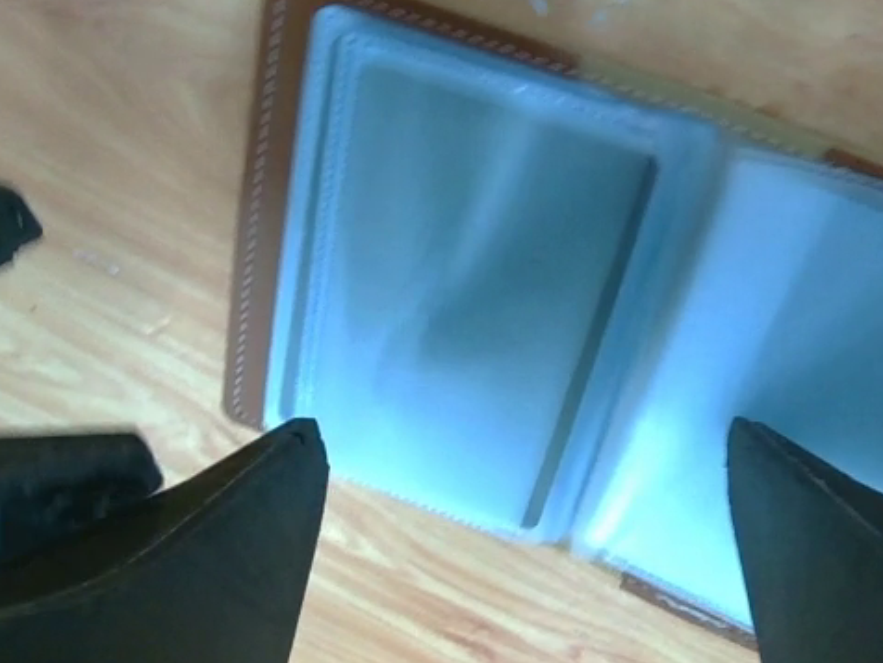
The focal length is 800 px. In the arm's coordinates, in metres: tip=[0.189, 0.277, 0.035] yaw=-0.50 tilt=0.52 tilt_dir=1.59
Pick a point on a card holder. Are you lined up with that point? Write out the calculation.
Card holder: at (568, 272)
Going straight down, the gripper lands at: (508, 414)
Gap right in the picture: about 0.012 m
Gap up in the picture: about 0.030 m
Picture right, in the arm's axes = (cos(yaw), sin(yaw)) = (cos(-0.50), sin(-0.50)) = (0.878, -0.479)
Picture up, in the arm's axes = (-sin(yaw), cos(yaw)) = (0.479, 0.878)
Move = gap right * picture right + gap up * picture up = 0.012 * (0.878, -0.479) + 0.030 * (0.479, 0.878) = (0.025, 0.021) m
Goal = tip + move = (0.189, 0.277) + (0.025, 0.021) = (0.214, 0.298) m
Length of the move = sqrt(0.025^2 + 0.021^2) = 0.033 m
Lined up (within 0.02 m)? 0.033 >= 0.02, so no
